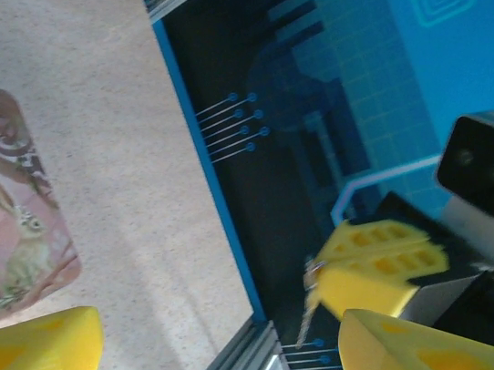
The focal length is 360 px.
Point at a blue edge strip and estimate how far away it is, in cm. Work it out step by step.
Position in the image: (258, 316)
Edge pixels: (158, 21), (260, 321)
Span in the image = √((260 − 158)² + (321 − 21)²) = 317 px
Physical span ≈ 69.3 cm
Depth = focal length × physical span / span in the image = 360 × 69.3 / 317 = 78.7 cm
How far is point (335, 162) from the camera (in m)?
0.663
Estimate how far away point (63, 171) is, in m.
0.434
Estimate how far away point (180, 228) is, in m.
0.597
